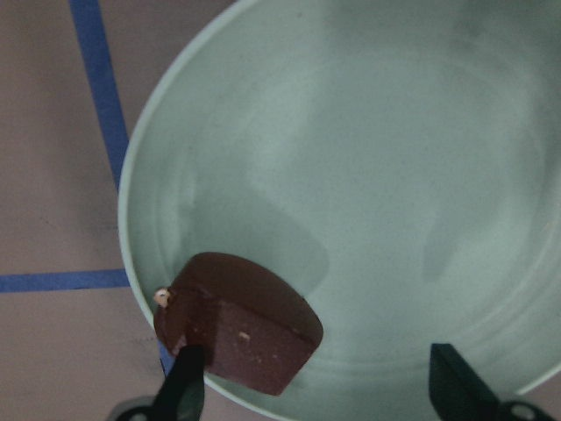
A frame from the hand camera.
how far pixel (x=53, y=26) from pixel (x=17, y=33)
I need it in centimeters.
I'd say 1.4 cm.
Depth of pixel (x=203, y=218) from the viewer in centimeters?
17.0 cm, roughly.
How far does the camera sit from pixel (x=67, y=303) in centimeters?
19.7 cm.
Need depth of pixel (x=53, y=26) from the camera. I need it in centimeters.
Depth: 14.3 cm.
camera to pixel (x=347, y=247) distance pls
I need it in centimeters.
It's about 17.7 cm away.
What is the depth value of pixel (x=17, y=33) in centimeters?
14.4 cm or so.
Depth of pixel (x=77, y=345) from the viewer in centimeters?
Looks like 20.9 cm.
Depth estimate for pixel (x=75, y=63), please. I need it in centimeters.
14.8 cm from the camera.
